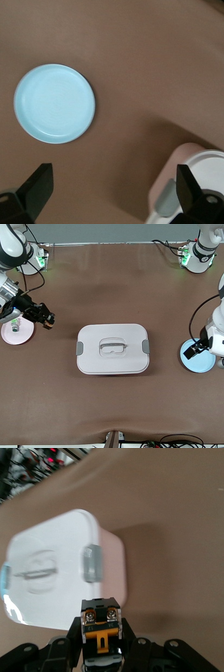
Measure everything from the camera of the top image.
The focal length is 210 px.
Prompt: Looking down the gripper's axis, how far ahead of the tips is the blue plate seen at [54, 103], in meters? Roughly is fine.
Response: 0.34 meters or so.

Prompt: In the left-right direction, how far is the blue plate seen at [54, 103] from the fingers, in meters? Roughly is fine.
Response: My estimate is 0.17 meters to the left.

